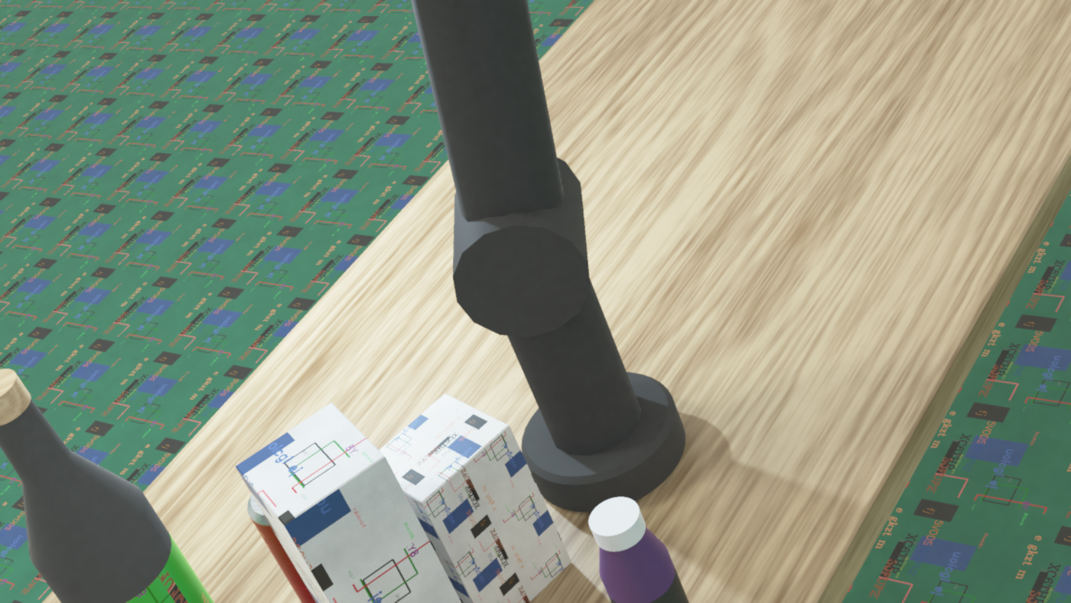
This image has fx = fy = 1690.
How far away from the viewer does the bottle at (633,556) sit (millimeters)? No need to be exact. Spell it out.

nine hundred fifty-eight millimetres

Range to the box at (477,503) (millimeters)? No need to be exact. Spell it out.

one thousand fifty-seven millimetres

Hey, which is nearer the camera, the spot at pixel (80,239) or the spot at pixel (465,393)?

the spot at pixel (465,393)

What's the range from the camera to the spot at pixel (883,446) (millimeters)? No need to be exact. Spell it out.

one thousand one hundred nineteen millimetres

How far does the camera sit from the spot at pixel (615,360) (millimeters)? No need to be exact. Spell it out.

one thousand one hundred thirty-three millimetres

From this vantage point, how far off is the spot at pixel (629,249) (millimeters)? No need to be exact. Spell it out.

one thousand three hundred ninety-one millimetres

